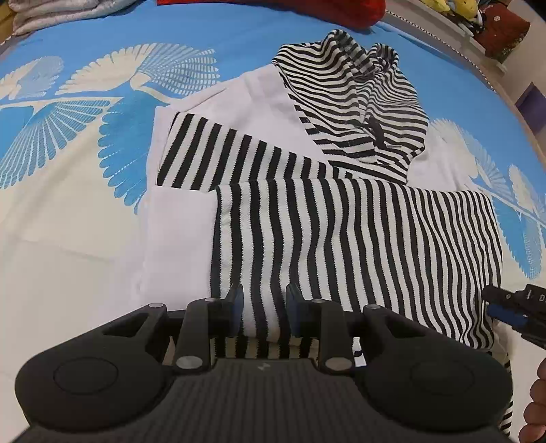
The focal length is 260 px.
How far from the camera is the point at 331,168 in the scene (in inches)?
9.56

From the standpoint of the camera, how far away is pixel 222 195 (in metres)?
0.198

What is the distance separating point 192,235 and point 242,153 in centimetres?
9.0

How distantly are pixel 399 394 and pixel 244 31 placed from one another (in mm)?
517

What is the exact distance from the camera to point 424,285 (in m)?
0.207

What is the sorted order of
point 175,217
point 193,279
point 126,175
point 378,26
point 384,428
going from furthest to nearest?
point 378,26 > point 126,175 > point 175,217 > point 193,279 > point 384,428

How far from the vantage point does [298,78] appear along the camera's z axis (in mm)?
314

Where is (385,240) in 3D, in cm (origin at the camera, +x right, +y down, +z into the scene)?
(10.9, 1.1, 21.7)

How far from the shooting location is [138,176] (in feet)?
0.703

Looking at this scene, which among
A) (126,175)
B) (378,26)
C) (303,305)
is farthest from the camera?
(378,26)

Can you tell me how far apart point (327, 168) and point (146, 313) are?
0.688 ft

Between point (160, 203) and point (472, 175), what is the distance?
0.460 meters

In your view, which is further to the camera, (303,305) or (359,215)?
(359,215)

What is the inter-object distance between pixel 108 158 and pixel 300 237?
0.203 m

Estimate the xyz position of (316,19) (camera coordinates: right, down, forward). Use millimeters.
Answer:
(120, -511, 455)

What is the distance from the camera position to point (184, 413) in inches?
1.63

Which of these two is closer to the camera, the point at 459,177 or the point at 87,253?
the point at 87,253

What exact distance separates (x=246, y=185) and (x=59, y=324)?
0.203 metres

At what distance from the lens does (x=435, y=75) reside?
1.534 ft

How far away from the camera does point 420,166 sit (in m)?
0.289

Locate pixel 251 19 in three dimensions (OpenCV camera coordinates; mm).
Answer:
(-32, -433, 393)

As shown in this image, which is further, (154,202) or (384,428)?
(154,202)

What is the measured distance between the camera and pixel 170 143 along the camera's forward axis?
0.687 ft
